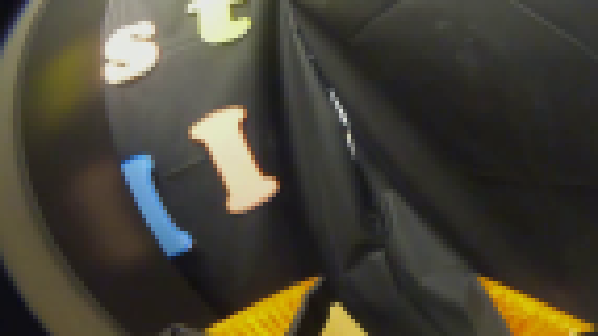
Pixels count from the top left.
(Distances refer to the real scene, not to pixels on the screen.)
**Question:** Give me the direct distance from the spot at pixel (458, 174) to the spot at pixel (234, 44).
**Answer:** The 3D distance between the spot at pixel (458, 174) and the spot at pixel (234, 44) comes to 77.9 cm.

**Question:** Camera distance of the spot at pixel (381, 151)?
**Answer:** From the lens, the spot at pixel (381, 151) is about 72.3 cm away.

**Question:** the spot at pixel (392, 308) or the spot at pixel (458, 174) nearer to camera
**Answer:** Of the spot at pixel (392, 308) and the spot at pixel (458, 174), the one in front from the camera's view is the spot at pixel (458, 174).

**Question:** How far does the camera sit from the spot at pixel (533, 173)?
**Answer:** The spot at pixel (533, 173) sits 31.1 cm from the camera.

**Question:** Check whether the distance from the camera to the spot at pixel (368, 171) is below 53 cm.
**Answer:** nope

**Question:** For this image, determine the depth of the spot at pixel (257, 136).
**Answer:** The distance between the camera and the spot at pixel (257, 136) comes out to 82.4 cm.

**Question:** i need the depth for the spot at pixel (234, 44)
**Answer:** The distance between the lens and the spot at pixel (234, 44) is 81.2 cm.

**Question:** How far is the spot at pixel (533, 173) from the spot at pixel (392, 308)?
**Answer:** The distance from the spot at pixel (533, 173) to the spot at pixel (392, 308) is 75.8 cm.

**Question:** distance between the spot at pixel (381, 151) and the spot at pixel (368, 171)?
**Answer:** The spot at pixel (381, 151) and the spot at pixel (368, 171) are 13.4 cm apart.

